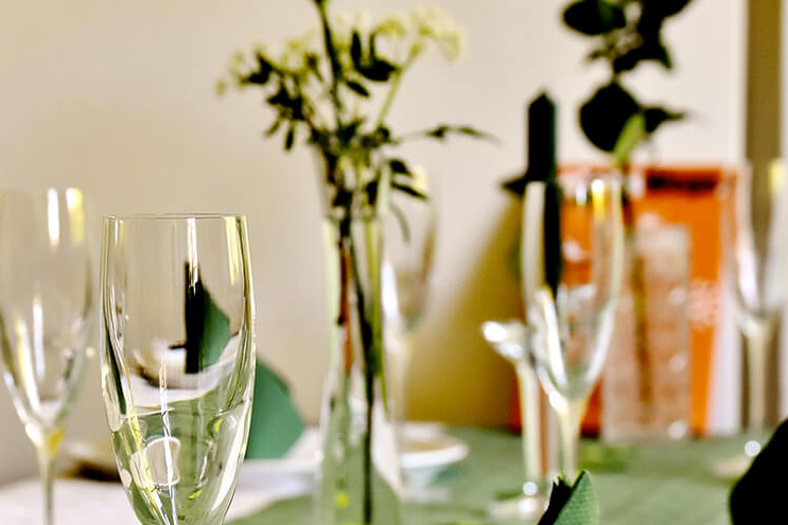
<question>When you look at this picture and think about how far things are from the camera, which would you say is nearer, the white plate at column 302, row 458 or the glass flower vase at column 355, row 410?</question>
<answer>The glass flower vase, I think.</answer>
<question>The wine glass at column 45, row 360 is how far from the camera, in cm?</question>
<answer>116.0 centimetres from the camera.</answer>
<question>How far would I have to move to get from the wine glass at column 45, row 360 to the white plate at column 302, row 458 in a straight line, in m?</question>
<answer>Around 0.480 metres.</answer>
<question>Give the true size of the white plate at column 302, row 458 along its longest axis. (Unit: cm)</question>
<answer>It's 26.7 centimetres long.</answer>
